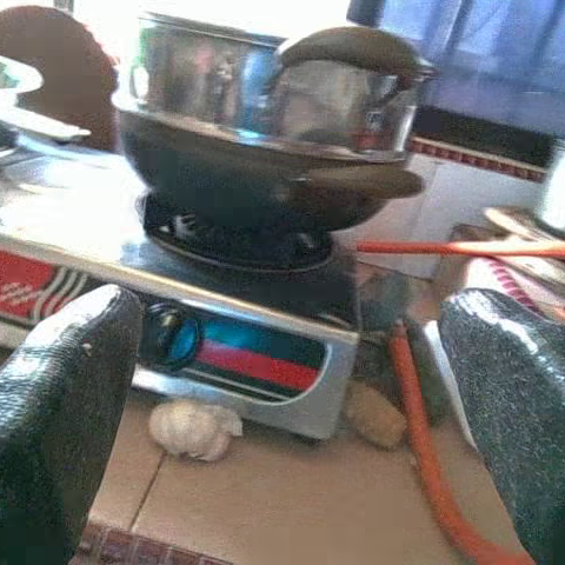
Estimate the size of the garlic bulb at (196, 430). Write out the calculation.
Actual span ≈ 5.5 cm
Edges: (149, 419), (230, 438)
Apparent span = √((230 − 149)² + (438 − 419)²) = 83 px
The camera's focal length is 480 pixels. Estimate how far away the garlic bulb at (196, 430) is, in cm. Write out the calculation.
Depth = focal length × actual span / apparent span = 480 × 5.5 / 83 = 31.8 cm
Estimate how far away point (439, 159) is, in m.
0.651
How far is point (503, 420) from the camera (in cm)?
7.8
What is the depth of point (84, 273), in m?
0.335
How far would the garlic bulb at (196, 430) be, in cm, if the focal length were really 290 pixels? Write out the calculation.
Depth = focal length × actual span / apparent span = 290 × 5.5 / 83 = 19.2 cm
